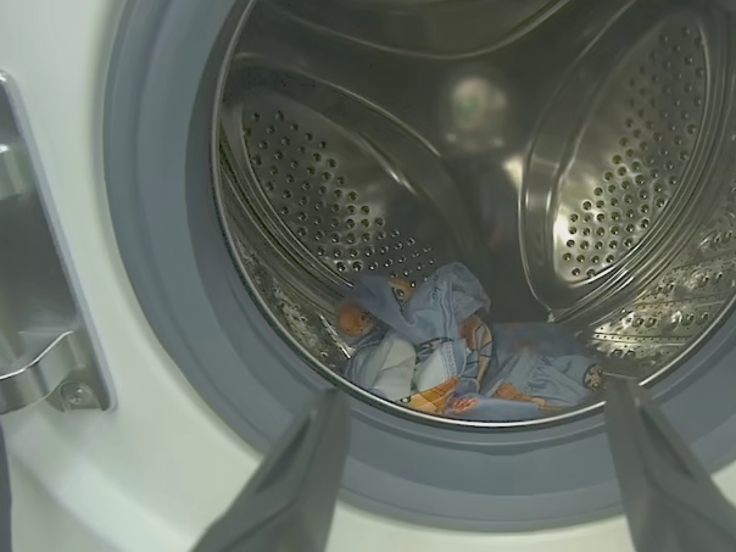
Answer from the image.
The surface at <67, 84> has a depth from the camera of 0.22 meters.
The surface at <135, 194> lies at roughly 0.23 meters from the camera.
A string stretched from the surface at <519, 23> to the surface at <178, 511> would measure 0.42 meters.
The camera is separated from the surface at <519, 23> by 0.47 meters.
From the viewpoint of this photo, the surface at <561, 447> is 0.32 meters away.
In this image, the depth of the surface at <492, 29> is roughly 0.48 meters.
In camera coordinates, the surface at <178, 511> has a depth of 0.30 meters.
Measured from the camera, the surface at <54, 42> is 0.21 meters away.
